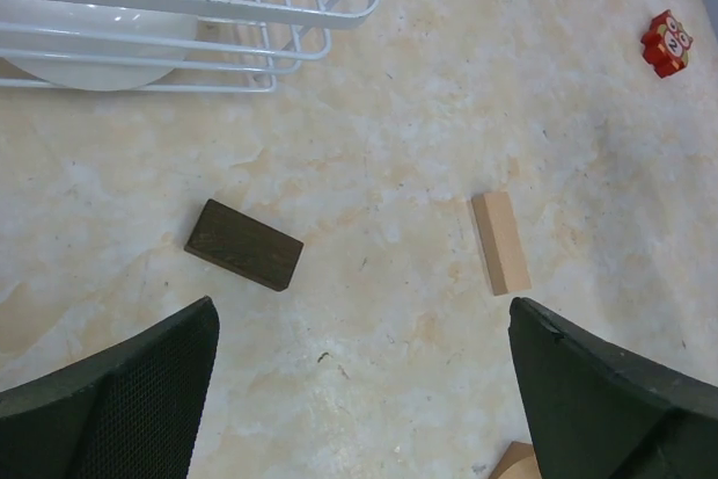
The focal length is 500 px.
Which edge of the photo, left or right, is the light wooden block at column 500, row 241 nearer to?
right
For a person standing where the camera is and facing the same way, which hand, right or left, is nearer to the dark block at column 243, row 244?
left
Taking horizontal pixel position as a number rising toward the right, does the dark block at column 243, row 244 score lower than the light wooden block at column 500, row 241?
yes
